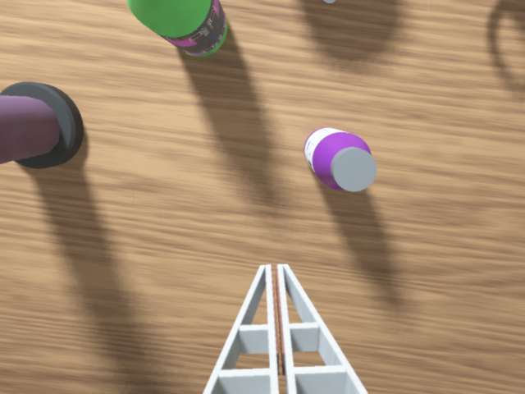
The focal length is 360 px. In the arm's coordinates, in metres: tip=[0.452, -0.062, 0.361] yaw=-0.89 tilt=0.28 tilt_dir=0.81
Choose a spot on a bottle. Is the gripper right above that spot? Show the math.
Bottle: pixel (343, 163)
Where the gripper would land: (273, 161)
Error right in the image ≈ 0.048 m
Error up in the image ≈ 0.016 m
Image right, in the arm's axes = (cos(yaw), sin(yaw)) = (cos(-0.89), sin(-0.89)) = (0.629, -0.777)
Image up, in the arm's axes = (-sin(yaw), cos(yaw)) = (0.777, 0.629)
Move = error right * image right + error up * image up = 0.048 * (0.629, -0.777) + 0.016 * (0.777, 0.629) = (0.043, -0.027) m
Target = tip + move = (0.452, -0.062) + (0.043, -0.027) = (0.495, -0.089) m
Length of the move = sqrt(0.043^2 + (-0.027)^2) = 0.051 m
Lined up (within 0.02 m)? 0.051 >= 0.02, so no
